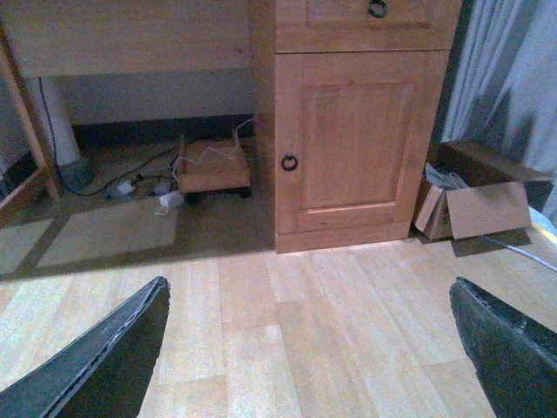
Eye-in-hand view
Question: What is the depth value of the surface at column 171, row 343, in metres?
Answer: 0.756 metres.

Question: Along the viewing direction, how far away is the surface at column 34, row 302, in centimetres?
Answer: 87.1 centimetres.

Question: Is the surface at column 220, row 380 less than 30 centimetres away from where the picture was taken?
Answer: No.

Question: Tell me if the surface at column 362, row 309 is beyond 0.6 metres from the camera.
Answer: Yes.

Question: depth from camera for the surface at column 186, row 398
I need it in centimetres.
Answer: 64.9 centimetres.

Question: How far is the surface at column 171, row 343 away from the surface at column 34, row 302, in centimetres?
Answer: 40.7 centimetres.

